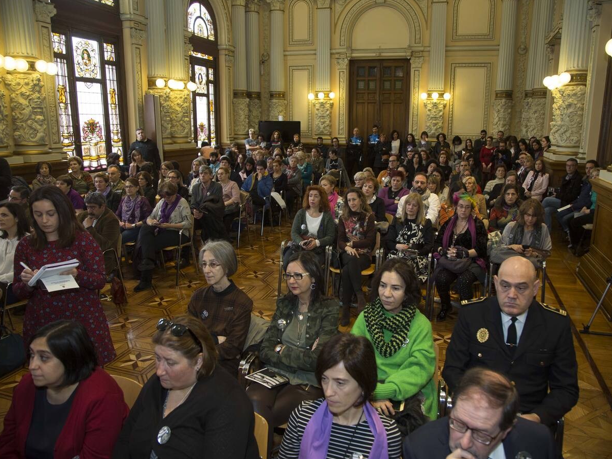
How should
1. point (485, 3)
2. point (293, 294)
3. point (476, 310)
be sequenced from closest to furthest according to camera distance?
point (476, 310)
point (293, 294)
point (485, 3)

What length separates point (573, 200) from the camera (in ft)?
26.1

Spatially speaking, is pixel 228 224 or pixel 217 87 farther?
pixel 217 87

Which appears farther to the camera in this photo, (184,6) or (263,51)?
(263,51)

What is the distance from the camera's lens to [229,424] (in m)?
1.94

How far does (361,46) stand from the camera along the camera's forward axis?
15.8 metres

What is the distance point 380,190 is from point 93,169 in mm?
6428

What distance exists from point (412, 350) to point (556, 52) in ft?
39.6

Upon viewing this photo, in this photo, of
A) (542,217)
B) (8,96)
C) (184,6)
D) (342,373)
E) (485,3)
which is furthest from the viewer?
(485,3)

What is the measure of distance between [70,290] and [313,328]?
1.62 m

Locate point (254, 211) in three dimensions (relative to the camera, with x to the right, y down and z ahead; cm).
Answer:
(-95, -33, 895)

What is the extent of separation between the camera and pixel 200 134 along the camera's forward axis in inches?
568

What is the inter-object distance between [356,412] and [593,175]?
6.55 meters

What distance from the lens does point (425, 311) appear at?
5.17 m

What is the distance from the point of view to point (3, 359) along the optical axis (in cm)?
398

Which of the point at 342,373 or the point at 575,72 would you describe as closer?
the point at 342,373

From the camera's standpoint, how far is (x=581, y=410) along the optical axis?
11.4 ft

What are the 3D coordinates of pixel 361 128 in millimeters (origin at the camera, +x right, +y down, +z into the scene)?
(1902, -3452, 16491)

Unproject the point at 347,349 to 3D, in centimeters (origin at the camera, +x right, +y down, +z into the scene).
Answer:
(17, 51, 204)

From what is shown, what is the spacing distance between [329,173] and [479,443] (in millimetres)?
7106

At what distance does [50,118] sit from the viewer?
870 centimetres

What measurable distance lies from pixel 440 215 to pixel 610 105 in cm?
439

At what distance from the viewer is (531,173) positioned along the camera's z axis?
343 inches
